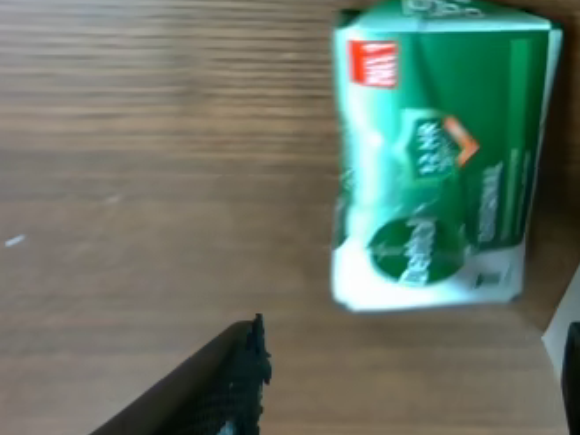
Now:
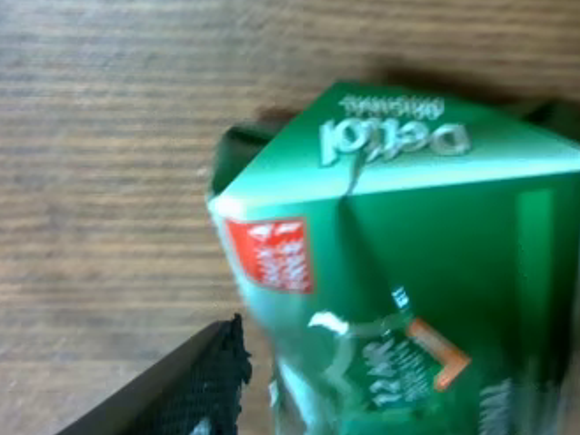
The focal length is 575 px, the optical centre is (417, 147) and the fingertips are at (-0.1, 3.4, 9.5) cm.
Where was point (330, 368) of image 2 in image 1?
[396, 144]
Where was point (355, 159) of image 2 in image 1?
[422, 15]
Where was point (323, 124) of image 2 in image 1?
out of view
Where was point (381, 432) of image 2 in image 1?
[421, 196]
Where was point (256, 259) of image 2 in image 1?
[364, 65]
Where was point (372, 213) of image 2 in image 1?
[430, 45]
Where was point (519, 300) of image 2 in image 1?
[508, 109]
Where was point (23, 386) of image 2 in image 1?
[147, 222]
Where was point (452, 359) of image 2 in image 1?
[468, 144]
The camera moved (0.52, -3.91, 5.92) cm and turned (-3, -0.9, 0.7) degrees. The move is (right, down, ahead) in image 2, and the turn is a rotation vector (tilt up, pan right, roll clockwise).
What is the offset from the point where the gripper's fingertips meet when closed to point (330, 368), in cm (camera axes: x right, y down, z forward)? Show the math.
Same point in image 1: (396, 144)
Lens distortion: small
Without the rotation = (396, 144) rotated by (3, 0.9, -0.7) degrees = (405, 114)
Disparity in y = 114 - 368 = -254 px
Pixels from centre = 114 - 147 = -33 px
Depth = (focal length * move down - pixels from centre * move ahead) / disparity = (575 * (-3.91) - (-33) * 5.92) / (-254) = (-2248.25 - (-195.36)) / (-254) = -2052.89 / (-254) = 8.1 cm
Right of the camera = (x - centre x) * depth / focal length = (330 - 417) * 8.1 / 575 = -1.2 cm
Down from the camera = (y - centre y) * depth / focal length = (368 - 147) * 8.1 / 575 = 3.1 cm
From the fingertips = (right, down, depth) - fingertips = (-1.2, 3.1, 8.1) - (-0.1, 3.4, 9.5) = (-1.1, -0.3, -1.4) cm
Between the fingers? yes
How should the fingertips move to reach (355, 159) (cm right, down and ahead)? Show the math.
Same point in image 1: (422, 15)
Lens distortion: small
Without the rotation = (422, 15) rotated by (3, 0.9, -0.7) degrees = (429, -17)
Disparity in y = -17 - 159 = -176 px
Pixels from centre = -17 - 147 = -164 px
Depth = (focal length * move down - pixels from centre * move ahead) / disparity = (575 * (-3.91) - (-164) * 5.92) / (-176) = (-2248.25 - (-970.88)) / (-176) = -1277.37 / (-176) = 7.3 cm
Right of the camera = (x - centre x) * depth / focal length = (355 - 417) * 7.3 / 575 = -0.8 cm
Down from the camera = (y - centre y) * depth / focal length = (159 - 147) * 7.3 / 575 = 0.2 cm
From the fingertips = (right, down, depth) - fingertips = (-0.8, 0.2, 7.3) - (-0.1, 3.4, 9.5) = (-0.7, -3.2, -2.2) cm
Between the fingers? no
